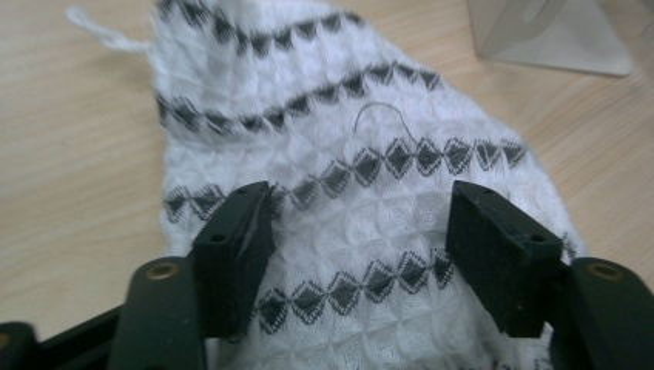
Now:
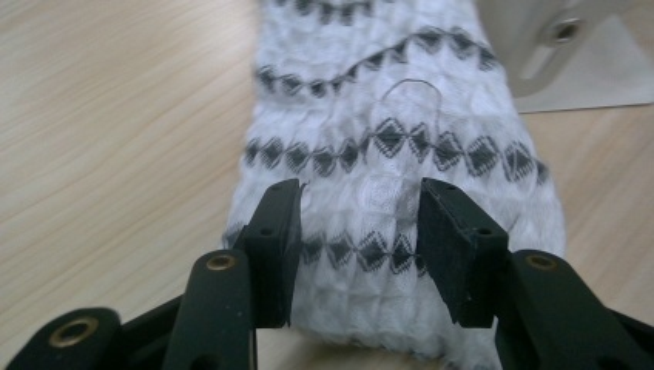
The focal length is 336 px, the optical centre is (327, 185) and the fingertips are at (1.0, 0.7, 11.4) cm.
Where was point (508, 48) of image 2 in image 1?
out of view
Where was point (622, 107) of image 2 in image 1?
[598, 74]
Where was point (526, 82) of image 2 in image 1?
[524, 27]
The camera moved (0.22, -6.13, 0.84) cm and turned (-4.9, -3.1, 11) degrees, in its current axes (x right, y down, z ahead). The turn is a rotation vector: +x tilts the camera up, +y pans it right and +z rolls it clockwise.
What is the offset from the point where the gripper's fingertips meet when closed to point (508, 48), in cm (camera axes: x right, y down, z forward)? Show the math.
Match in image 1: out of view, so can't triangulate
Depth ≈ 12.0 cm
Right of the camera = (x − centre x) × depth / focal length = (508 − 327) × 12.0 / 336 = 6.5 cm
Down from the camera = (y − centre y) × depth / focal length = (48 − 185) × 12.0 / 336 = -4.9 cm
From the fingertips = (right, down, depth) − fingertips = (6.5, -4.9, 12.0) − (1.0, 0.7, 11.4) = (5.5, -5.6, 0.6) cm
Between the fingers? no
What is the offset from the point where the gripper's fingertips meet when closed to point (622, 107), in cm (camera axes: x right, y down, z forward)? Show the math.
Match in image 1: (598, 74)
Lens distortion: small
With the camera's turn undone = (598, 74) rotated by (4.9, 3.1, -11) degrees = (609, -22)
Parallax in y = -22 − 107 = -129 px
Pixels from centre = -22 − 185 = -207 px
Depth = (focal length × move down − pixels from centre × move ahead) / parallax = (336 × (-6.13) − (-207) × 0.84) / (-129) = (-2059.68 − (-173.88)) / (-129) = -1885.8 / (-129) = 14.6 cm
Right of the camera ≈ 13.0 cm
Down from the camera ≈ -3.5 cm
From the fingertips = (right, down, depth) − fingertips = (13.0, -3.5, 14.6) − (1.0, 0.7, 11.4) = (12.0, -4.2, 3.2) cm
Between the fingers? no
